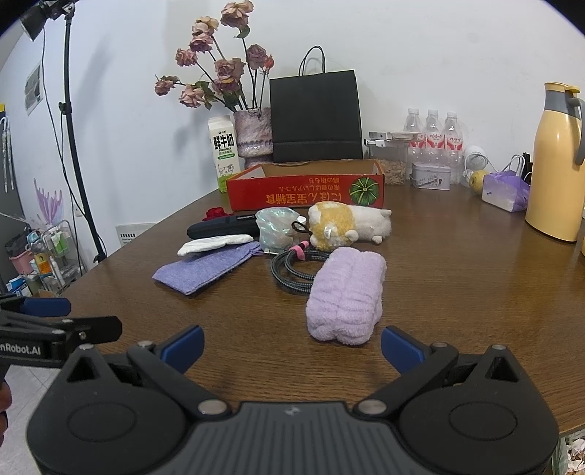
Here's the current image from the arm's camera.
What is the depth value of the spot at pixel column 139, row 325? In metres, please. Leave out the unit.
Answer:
0.260
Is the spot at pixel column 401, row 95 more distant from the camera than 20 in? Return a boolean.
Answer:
true
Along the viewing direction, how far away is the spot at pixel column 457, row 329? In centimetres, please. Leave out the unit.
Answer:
21.4
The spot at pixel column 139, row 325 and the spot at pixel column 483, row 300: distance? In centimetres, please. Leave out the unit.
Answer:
37.7
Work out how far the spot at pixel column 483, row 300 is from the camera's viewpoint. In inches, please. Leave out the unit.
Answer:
9.5
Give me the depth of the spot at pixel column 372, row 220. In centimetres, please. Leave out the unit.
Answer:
36.5
